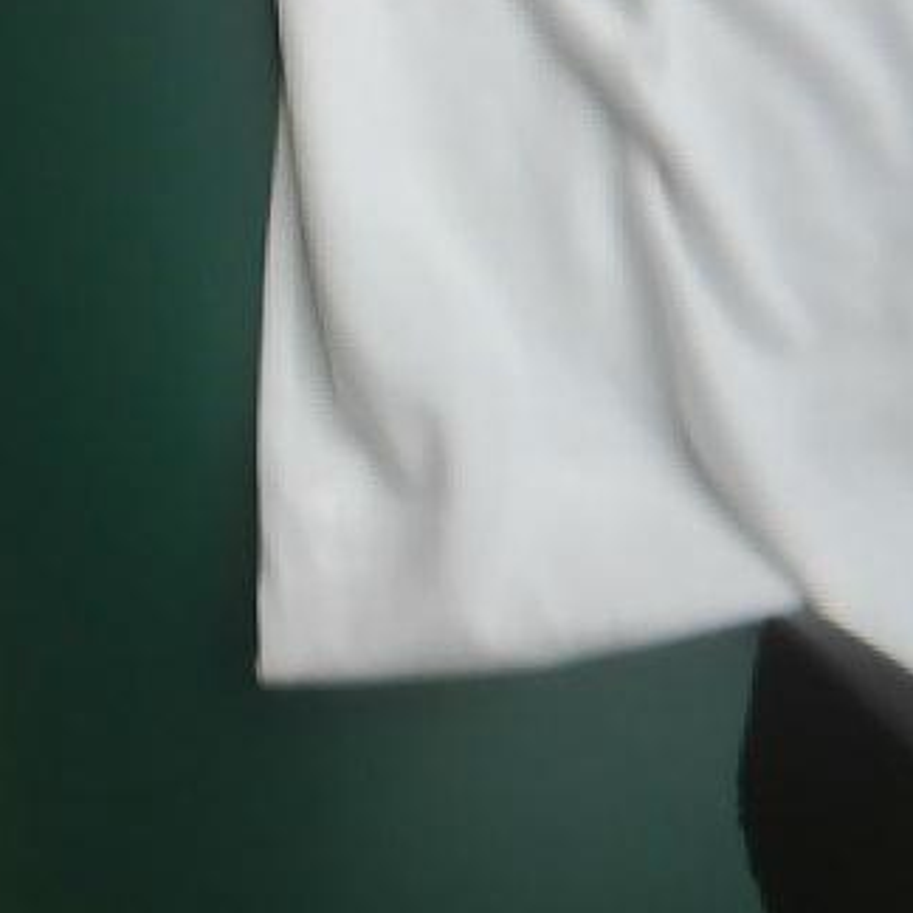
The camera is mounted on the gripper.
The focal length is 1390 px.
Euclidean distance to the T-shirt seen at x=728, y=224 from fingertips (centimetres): 25
